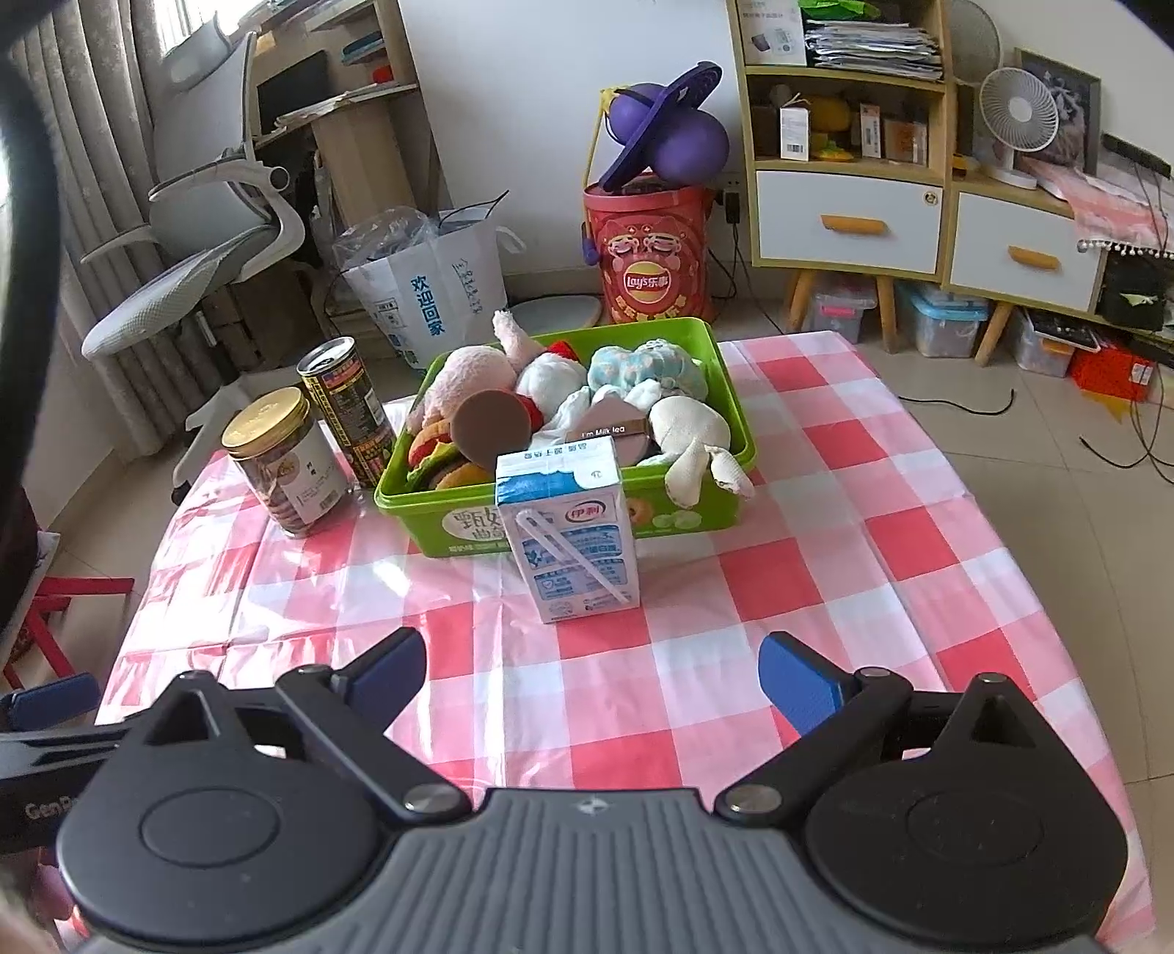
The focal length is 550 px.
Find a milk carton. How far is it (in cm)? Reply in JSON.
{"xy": [577, 529], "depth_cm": 28.2}
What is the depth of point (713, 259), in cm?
117.0
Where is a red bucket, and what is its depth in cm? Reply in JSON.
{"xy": [646, 257], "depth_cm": 104.2}
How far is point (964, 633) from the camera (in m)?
0.273
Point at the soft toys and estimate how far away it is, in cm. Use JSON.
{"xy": [558, 397], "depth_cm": 38.2}
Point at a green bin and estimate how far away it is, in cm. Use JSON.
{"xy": [661, 522], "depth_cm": 36.3}
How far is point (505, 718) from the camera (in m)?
0.294
